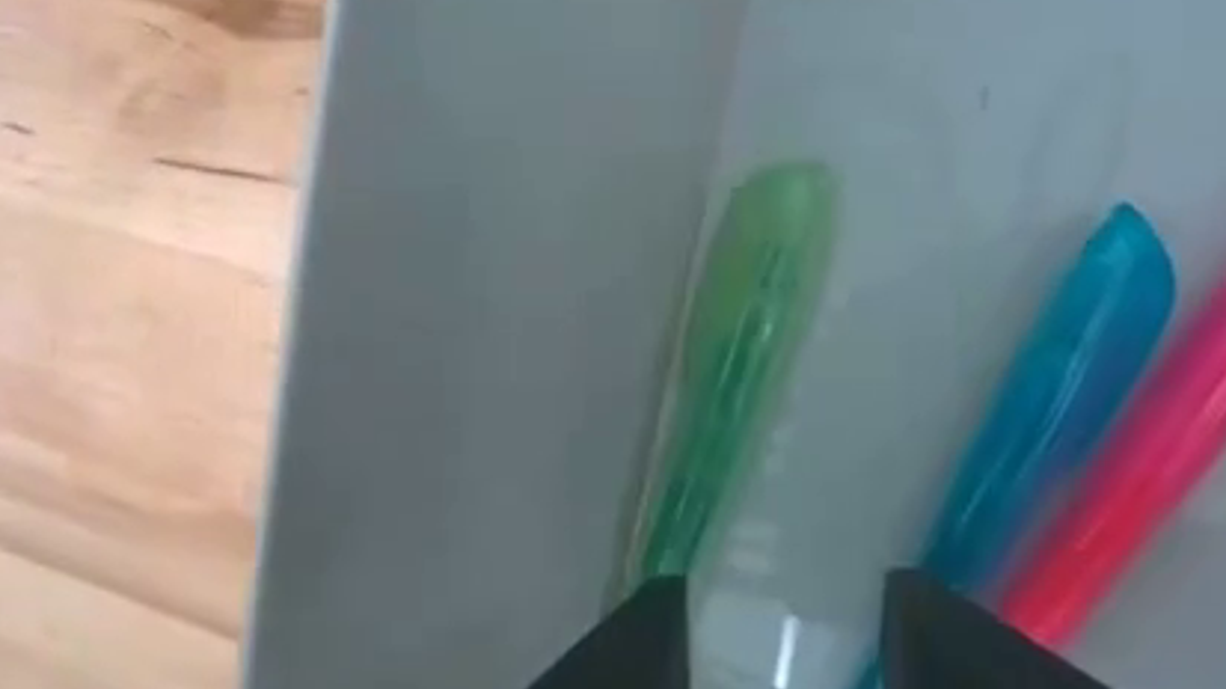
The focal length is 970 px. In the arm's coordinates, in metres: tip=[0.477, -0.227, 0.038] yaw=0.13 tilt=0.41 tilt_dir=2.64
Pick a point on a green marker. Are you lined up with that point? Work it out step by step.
Green marker: pixel (722, 381)
Going straight down, the gripper lands at: (859, 535)
Error right in the picture ≈ -0.022 m
Error up in the picture ≈ 0.023 m
Picture right, in the arm's axes = (cos(yaw), sin(yaw)) = (cos(0.13), sin(0.13)) = (0.992, 0.130)
Picture up, in the arm's axes = (-sin(yaw), cos(yaw)) = (-0.130, 0.992)
Move = error right × picture right + error up × picture up = -0.022 × (0.992, 0.130) + 0.023 × (-0.130, 0.992) = (-0.025, 0.020) m
New position = tip + move = (0.477, -0.227) + (-0.025, 0.020) = (0.452, -0.207) m
Length of the move = √((-0.025)² + 0.020²) = 0.032 m
Lined up (within 0.02 m)? 0.032 ≥ 0.02, so no
